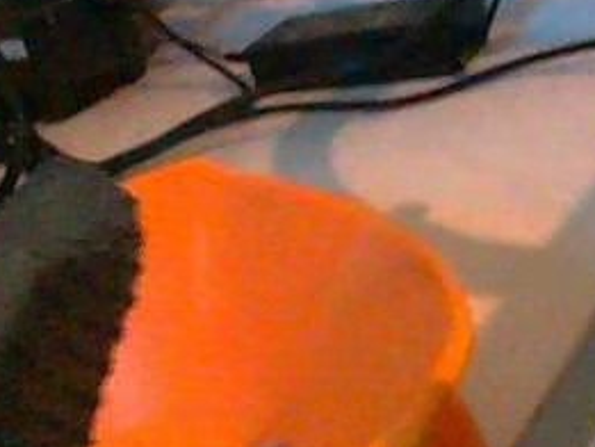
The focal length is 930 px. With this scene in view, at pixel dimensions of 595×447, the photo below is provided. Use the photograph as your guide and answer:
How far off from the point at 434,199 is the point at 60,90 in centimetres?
30.8

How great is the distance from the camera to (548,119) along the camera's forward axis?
0.39 metres

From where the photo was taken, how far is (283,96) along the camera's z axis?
500 millimetres

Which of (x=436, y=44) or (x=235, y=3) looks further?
(x=235, y=3)

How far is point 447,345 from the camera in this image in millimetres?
164

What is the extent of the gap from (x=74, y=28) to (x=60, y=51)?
18 mm

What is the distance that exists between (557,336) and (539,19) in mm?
241

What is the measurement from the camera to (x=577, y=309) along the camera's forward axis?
271mm

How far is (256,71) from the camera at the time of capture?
0.52m

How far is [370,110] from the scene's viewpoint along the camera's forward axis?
454 millimetres

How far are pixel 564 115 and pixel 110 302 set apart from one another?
0.33 metres

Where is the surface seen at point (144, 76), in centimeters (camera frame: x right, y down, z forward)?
(-10.4, -10.2, 62.2)

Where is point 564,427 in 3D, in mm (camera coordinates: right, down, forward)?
(66, 50, 226)

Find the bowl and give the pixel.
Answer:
[304, 288]

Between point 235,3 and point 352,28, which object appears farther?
point 235,3

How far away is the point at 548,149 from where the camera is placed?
36.6 centimetres

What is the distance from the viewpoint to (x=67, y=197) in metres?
0.09
